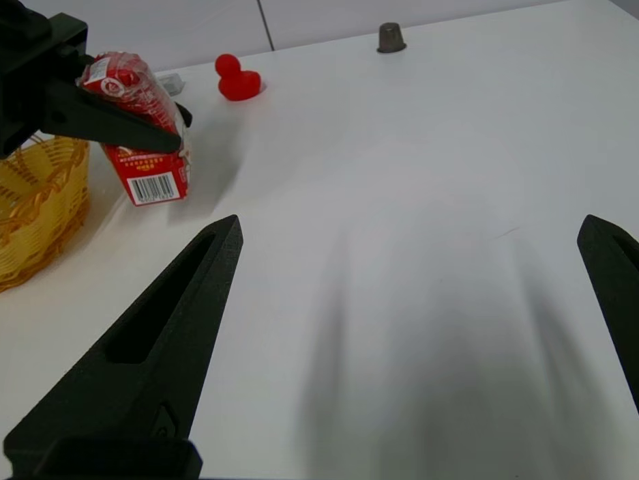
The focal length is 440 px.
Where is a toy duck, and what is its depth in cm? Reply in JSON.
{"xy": [236, 78], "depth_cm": 47.1}
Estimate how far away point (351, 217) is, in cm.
32.0
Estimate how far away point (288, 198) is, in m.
0.35
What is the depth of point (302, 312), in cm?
26.6
